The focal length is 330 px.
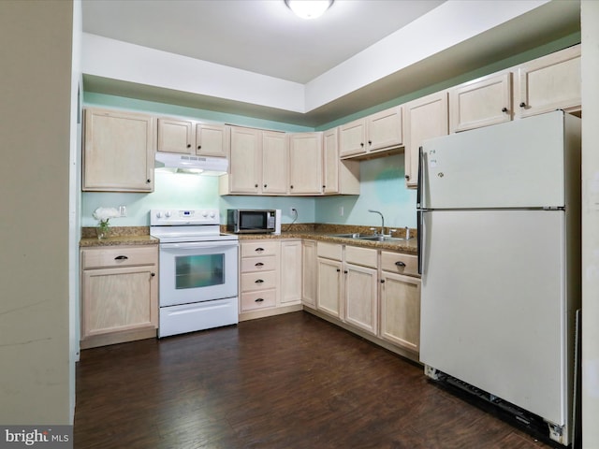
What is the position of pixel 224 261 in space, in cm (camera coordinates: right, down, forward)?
(-78, 38, 336)

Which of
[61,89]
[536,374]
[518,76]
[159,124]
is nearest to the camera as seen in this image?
[61,89]

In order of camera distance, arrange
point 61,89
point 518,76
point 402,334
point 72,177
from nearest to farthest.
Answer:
point 61,89
point 72,177
point 518,76
point 402,334

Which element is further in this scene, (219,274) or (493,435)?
(219,274)

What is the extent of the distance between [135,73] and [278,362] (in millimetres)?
2909

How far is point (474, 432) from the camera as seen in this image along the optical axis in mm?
1729

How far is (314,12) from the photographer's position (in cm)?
239

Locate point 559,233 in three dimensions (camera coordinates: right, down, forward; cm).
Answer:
(128, 4, 161)

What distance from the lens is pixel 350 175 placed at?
3844 mm

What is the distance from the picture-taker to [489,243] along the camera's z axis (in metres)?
1.89

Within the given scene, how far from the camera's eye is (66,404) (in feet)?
3.52

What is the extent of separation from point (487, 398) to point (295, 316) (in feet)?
6.93

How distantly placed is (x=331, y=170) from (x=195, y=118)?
5.70 feet

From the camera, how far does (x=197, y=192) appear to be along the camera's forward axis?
383 centimetres

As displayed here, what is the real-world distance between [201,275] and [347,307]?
1.47m

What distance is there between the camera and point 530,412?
1.76 m

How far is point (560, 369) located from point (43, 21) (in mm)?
2575

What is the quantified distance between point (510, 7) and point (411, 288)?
1.99 meters

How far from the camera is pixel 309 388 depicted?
2.15 metres

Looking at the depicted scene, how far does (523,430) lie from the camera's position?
1742 millimetres

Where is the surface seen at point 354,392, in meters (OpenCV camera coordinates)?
(0.35, 1.09, 2.11)

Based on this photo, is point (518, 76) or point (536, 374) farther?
point (518, 76)

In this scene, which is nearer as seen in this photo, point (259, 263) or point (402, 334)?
point (402, 334)
